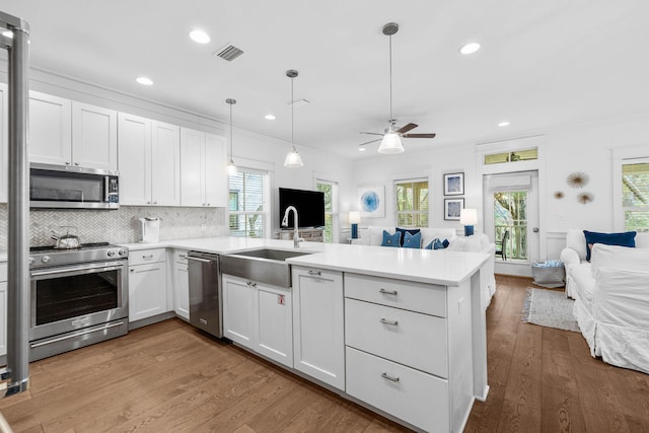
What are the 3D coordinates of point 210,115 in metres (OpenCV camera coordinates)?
(-1.64, -1.46, 4.29)

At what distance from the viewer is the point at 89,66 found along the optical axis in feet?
9.56

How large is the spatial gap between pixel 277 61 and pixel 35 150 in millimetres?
2313

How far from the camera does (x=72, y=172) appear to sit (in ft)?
9.30

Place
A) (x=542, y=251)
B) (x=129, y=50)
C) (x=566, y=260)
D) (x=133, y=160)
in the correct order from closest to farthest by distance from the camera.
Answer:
(x=129, y=50) → (x=133, y=160) → (x=566, y=260) → (x=542, y=251)

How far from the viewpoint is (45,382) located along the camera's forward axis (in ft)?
7.19

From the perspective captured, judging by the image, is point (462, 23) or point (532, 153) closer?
point (462, 23)

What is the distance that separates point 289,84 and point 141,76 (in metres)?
1.54

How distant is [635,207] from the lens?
4547mm

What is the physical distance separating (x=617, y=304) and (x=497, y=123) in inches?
135

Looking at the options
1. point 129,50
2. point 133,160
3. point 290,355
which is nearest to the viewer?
point 290,355

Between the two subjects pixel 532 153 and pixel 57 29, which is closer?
pixel 57 29

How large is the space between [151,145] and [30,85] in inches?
44.0

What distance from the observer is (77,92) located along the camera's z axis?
320 cm

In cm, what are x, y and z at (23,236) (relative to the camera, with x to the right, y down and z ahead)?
(-52, 4, 52)

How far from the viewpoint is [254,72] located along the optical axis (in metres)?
3.06

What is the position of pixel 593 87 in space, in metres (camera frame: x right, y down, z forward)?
(3.19, -1.52, 3.53)

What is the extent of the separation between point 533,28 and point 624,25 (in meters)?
0.70

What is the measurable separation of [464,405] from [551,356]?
1.29 meters

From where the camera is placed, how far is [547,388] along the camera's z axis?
2.04m

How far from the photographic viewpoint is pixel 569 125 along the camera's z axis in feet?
16.2

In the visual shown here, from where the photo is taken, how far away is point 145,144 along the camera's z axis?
11.2 feet
